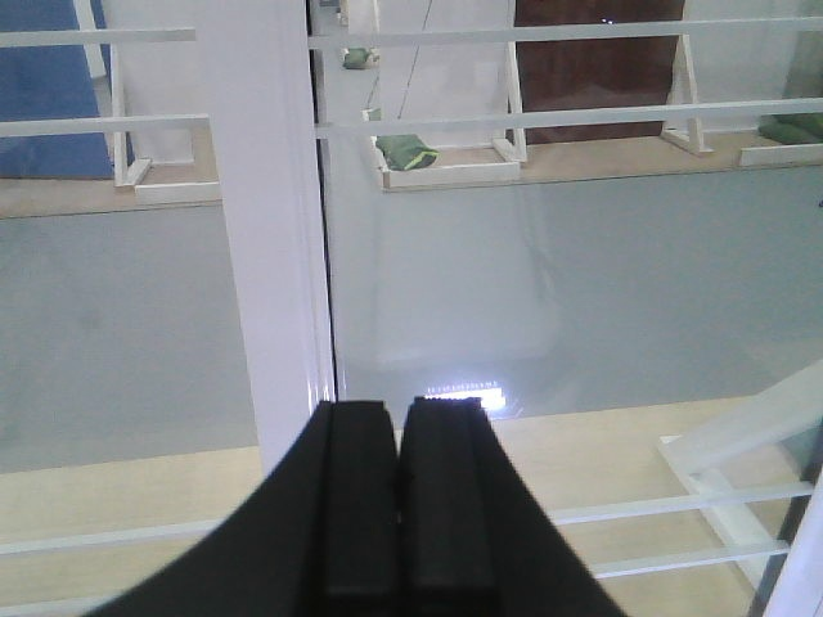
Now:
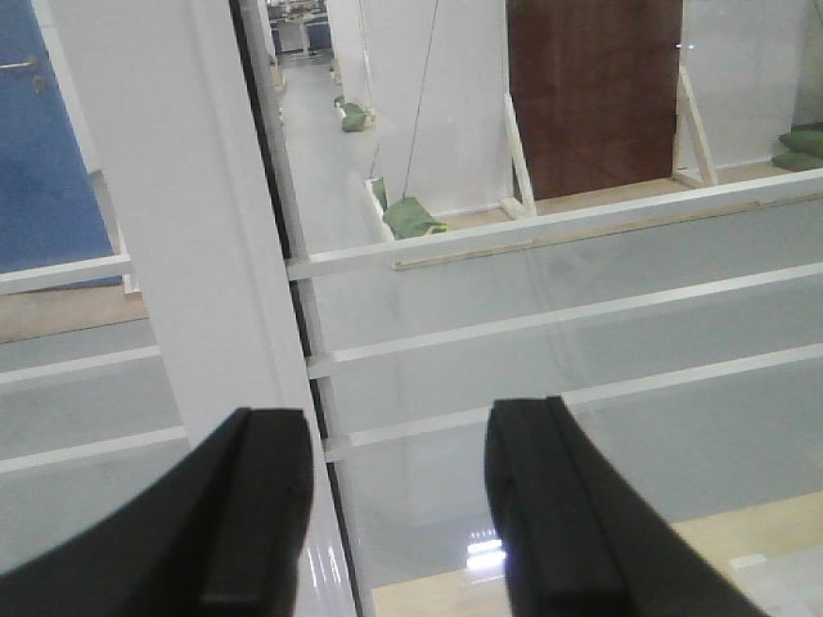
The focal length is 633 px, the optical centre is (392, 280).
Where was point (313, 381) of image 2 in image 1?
[314, 50]
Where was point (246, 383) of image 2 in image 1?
[259, 31]
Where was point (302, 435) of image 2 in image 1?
on the gripper
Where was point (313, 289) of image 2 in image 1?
out of view
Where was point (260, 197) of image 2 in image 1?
out of view
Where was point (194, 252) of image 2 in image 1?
out of view
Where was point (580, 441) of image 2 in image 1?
on the gripper
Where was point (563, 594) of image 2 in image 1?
on the gripper
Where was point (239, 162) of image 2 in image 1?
out of view
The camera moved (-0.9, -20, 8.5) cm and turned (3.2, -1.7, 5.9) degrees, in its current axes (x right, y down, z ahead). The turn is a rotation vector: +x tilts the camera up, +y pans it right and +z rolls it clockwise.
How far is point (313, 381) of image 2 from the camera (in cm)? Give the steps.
Same point in image 1: (314, 50)
Lens distortion: small
With the camera's turn undone = (314, 50) rotated by (-3.2, 1.7, -5.9) degrees = (313, 98)
Disparity in y = 98 − 381 = -283 px
Pixels from centre = 98 − 280 = -182 px
Depth = (focal length × move down − pixels from centre × move ahead) ÷ disparity = (633 × (-20) − (-182) × 8.5) ÷ (-283) = (-12660 − (-1547)) ÷ (-283) = -11113 ÷ (-283) = 39.3 cm
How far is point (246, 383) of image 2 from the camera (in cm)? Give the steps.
Same point in image 1: (259, 31)
Lens distortion: small
With the camera's turn undone = (259, 31) rotated by (-3.2, 1.7, -5.9) degrees = (258, 86)
Disparity in y = 86 − 383 = -297 px
Pixels from centre = 86 − 280 = -194 px
Depth = (focal length × move down − pixels from centre × move ahead) ÷ disparity = (633 × (-20) − (-194) × 8.5) ÷ (-297) = (-12660 − (-1649)) ÷ (-297) = -11011 ÷ (-297) = 37.1 cm
